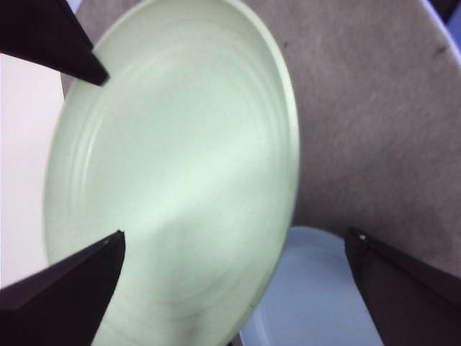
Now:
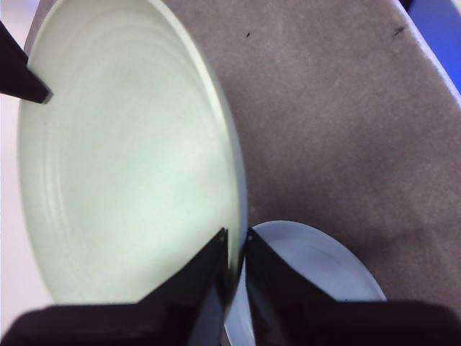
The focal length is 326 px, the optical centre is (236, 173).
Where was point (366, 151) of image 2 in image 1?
[398, 165]
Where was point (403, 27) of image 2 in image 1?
[444, 48]
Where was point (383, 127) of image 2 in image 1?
[417, 144]
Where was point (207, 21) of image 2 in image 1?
hidden
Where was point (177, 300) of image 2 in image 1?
on the gripper
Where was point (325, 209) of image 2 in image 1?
[350, 220]
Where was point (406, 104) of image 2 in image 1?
[442, 123]
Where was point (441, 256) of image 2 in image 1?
out of view
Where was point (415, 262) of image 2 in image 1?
hidden
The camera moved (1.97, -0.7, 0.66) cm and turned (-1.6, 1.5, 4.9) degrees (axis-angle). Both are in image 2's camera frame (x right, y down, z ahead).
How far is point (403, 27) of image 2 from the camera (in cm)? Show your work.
Same point in image 1: (444, 48)
Lens distortion: small
With the camera's turn undone = (444, 48) rotated by (1.6, -1.5, -4.9) degrees = (423, 23)
Disparity in x = 423 - 403 = 20 px
Pixels from centre = 423 - 236 = 187 px
Depth = (focal length * move right - pixels from centre * move ahead) / disparity = (326 * 1.97 - 187 * 0.66) / 20 = (642.22 - 123.42) / 20 = 518.8 / 20 = 25.9 cm
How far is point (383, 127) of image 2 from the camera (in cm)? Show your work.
Same point in image 1: (417, 144)
Lens distortion: small
With the camera's turn undone = (417, 144) rotated by (1.6, -1.5, -4.9) degrees = (403, 120)
Disparity in x = 403 - 383 = 20 px
Pixels from centre = 403 - 236 = 167 px
Depth = (focal length * move right - pixels from centre * move ahead) / disparity = (326 * 1.97 - 167 * 0.66) / 20 = (642.22 - 110.22) / 20 = 532 / 20 = 26.6 cm
